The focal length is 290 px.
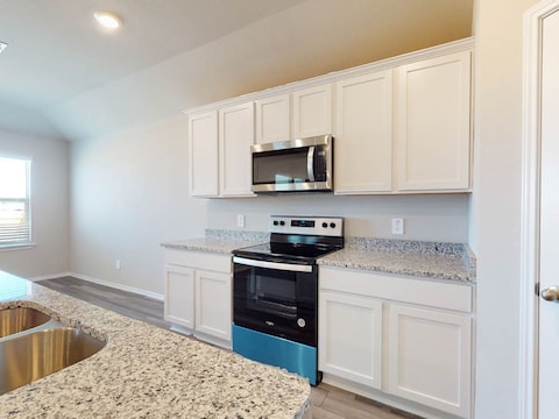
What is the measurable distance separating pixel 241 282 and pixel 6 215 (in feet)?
15.0

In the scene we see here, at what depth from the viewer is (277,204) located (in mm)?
2896

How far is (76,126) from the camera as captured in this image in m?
4.59

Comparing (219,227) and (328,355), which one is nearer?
(328,355)

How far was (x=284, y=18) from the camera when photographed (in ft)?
7.00

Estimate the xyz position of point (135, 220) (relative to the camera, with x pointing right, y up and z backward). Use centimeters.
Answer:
(-204, -16, -419)

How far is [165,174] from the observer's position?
3801 millimetres

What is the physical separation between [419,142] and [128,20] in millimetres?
2345

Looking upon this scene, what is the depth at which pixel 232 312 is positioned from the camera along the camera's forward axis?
7.76 ft

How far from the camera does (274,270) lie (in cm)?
211

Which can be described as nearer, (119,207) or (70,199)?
(119,207)

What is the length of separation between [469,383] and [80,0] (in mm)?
3434

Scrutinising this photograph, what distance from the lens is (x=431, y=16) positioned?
1904mm

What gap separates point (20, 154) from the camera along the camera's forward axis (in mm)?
4638

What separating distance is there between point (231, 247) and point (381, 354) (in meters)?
1.44

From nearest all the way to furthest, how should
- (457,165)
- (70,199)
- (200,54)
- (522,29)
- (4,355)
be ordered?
1. (4,355)
2. (522,29)
3. (457,165)
4. (200,54)
5. (70,199)

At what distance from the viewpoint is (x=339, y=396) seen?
1.90 metres

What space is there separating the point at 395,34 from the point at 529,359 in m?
2.10

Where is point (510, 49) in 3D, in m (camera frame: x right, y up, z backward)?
(1.07, 0.74, -1.31)

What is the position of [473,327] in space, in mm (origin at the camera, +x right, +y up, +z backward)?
(1016, -618, -1491)

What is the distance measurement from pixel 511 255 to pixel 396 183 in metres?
0.82

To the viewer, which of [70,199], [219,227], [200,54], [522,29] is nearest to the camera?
[522,29]
